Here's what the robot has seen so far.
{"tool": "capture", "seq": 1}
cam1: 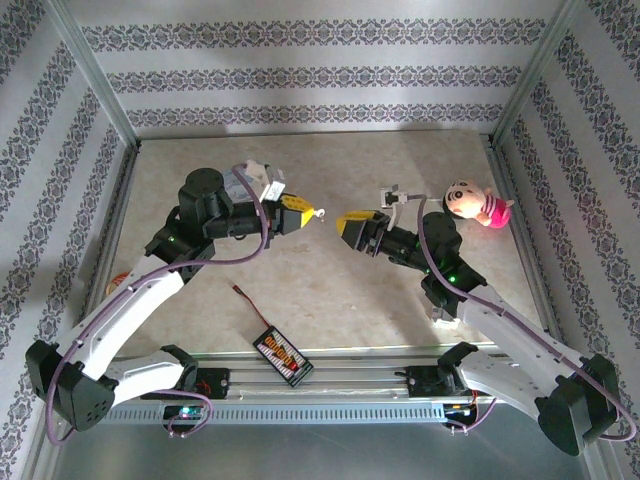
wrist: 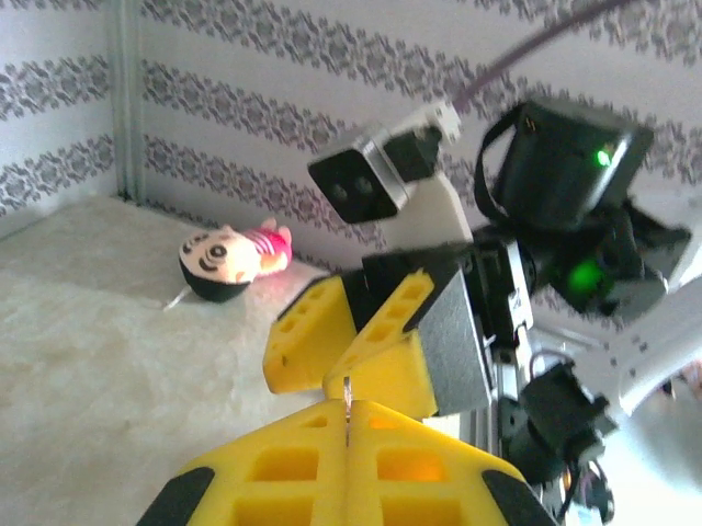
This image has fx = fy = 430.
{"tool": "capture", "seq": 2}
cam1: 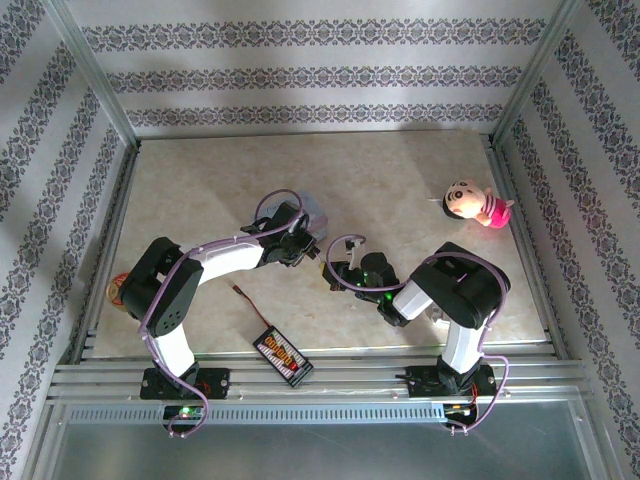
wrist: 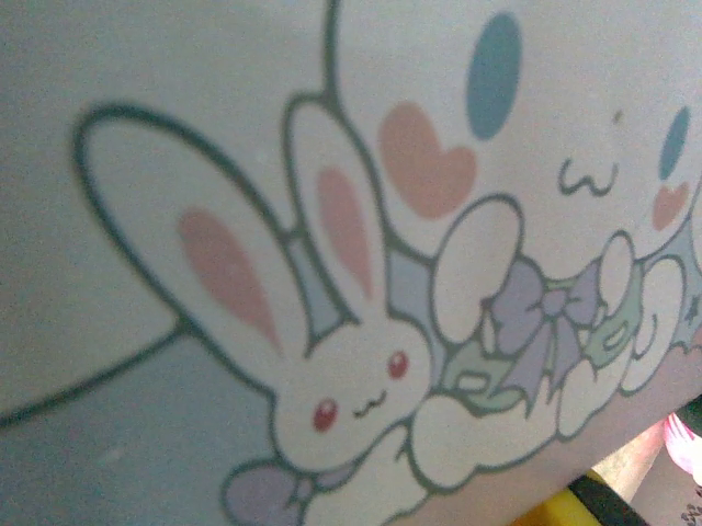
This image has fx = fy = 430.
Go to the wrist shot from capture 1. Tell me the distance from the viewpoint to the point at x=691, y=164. Somewhere near 23.3 inches.
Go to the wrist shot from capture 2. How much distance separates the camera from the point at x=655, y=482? Roughly 21.2 inches from the viewpoint.
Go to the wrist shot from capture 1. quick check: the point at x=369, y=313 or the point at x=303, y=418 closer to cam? Going with the point at x=303, y=418.
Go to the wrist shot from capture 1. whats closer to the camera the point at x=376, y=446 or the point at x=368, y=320 The point at x=376, y=446 is closest.
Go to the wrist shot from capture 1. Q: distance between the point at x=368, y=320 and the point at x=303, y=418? roughly 5.9 inches
